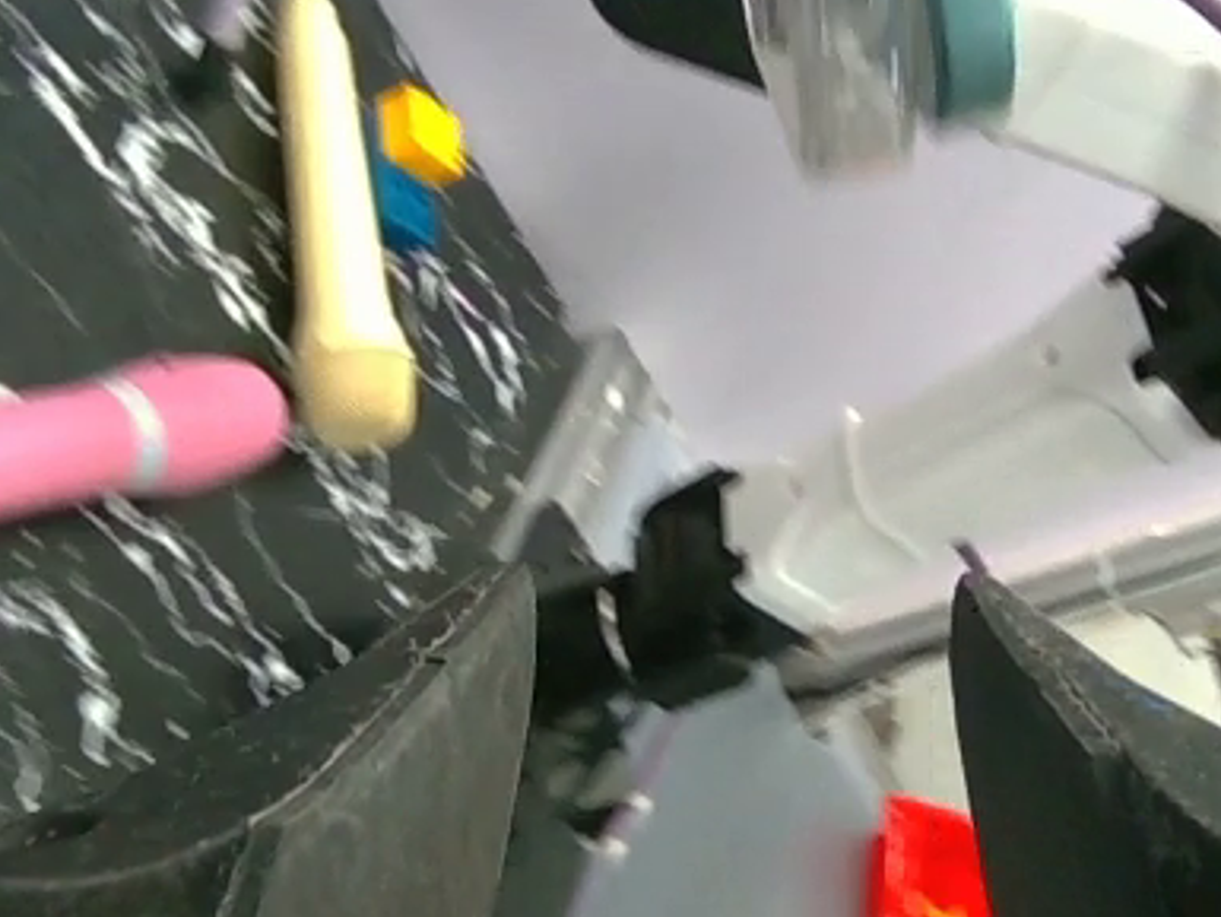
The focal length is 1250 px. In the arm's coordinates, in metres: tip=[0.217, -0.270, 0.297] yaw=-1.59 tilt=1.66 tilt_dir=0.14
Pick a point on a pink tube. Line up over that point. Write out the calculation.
Pink tube: pixel (166, 426)
Where the gripper would land: left of the picture
Gap right in the picture ≈ 0.028 m
Gap up in the picture ≈ 0.205 m
Picture right, in the arm's axes = (cos(yaw), sin(yaw)) = (cos(-1.59), sin(-1.59)) = (-0.019, -1.000)
Picture up, in the arm's axes = (-sin(yaw), cos(yaw)) = (1.000, -0.019)
Move = gap right × picture right + gap up × picture up = 0.028 × (-0.019, -1.000) + 0.205 × (1.000, -0.019) = (0.204, -0.032) m
New position = tip + move = (0.217, -0.270) + (0.204, -0.032) = (0.421, -0.302) m
Length of the move = √(0.204² + (-0.032)²) = 0.206 m
Already lined up (within 0.02 m)? 0.206 ≥ 0.02, so no
